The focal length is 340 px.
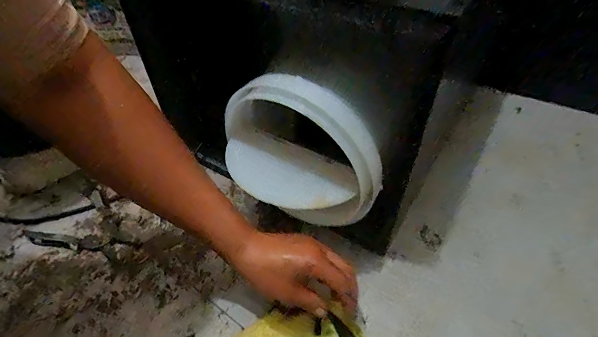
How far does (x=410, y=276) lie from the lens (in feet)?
1.47

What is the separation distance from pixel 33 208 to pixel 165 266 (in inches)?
10.61

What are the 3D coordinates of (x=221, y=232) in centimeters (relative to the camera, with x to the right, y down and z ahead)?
(-7.4, 6.0, 31.9)

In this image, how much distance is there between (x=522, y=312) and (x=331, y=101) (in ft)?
1.16

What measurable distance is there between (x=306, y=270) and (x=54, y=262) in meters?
0.38

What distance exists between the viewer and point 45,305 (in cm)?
41.6

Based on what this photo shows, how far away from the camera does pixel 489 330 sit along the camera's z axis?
40.2 centimetres

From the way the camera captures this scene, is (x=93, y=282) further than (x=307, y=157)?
Yes

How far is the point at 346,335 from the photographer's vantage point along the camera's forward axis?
37.0cm

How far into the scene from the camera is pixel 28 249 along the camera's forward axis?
0.47 metres

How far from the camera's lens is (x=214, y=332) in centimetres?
39.2

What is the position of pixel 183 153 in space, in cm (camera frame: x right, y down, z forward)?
(-10.7, -1.4, 31.1)

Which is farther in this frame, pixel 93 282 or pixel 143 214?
pixel 143 214

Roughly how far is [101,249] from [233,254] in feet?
0.86

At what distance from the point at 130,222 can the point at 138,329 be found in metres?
0.17

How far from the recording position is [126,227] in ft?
1.61

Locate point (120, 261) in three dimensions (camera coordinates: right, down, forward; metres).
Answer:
(-0.247, 0.129, 0.456)

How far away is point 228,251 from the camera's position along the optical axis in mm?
320

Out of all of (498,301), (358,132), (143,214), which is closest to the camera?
(358,132)

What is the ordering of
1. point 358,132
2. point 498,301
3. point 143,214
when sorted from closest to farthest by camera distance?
point 358,132 → point 498,301 → point 143,214

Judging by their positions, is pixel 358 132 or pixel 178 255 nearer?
pixel 358 132

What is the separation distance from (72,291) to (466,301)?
500mm

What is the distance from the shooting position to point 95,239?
1.559 feet
